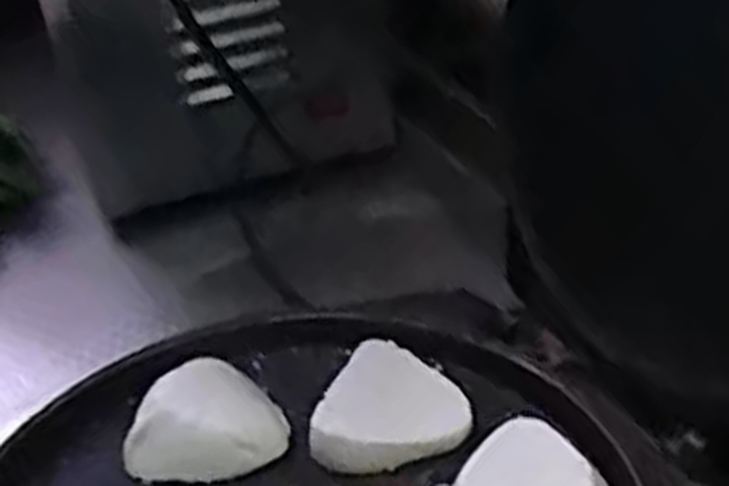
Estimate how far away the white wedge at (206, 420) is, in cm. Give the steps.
Edge pixels: (126, 433), (291, 433)
True size ≈ 9.1 cm
Apparent size = 291 - 126 = 165 px
Focal length ≈ 1130 px
Depth = focal length × true size / apparent size = 1130 × 9.1 / 165 = 62.3 cm
